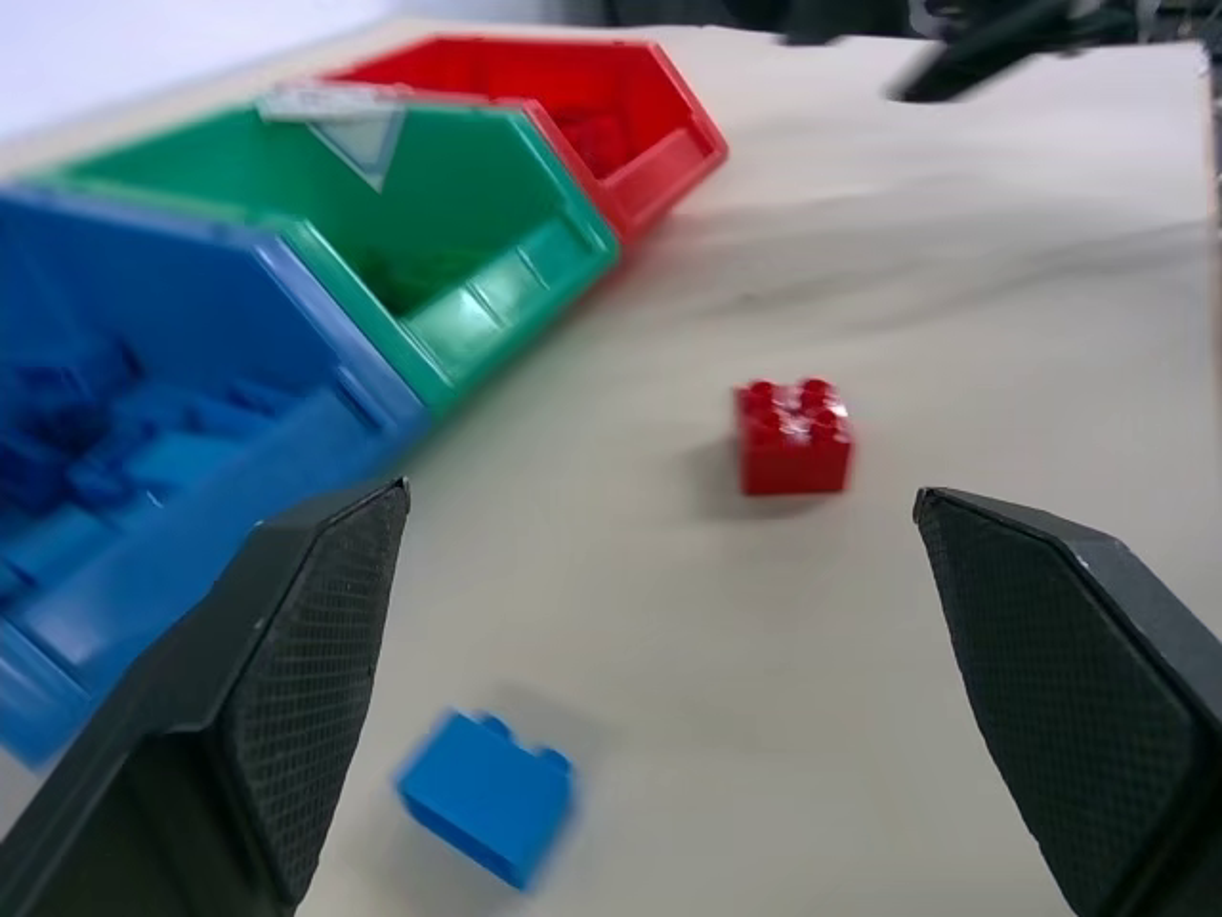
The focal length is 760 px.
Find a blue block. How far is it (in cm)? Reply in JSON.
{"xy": [484, 793], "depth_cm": 15.0}
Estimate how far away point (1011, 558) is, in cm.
8.0
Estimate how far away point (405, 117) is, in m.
0.306
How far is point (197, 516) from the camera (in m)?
0.176
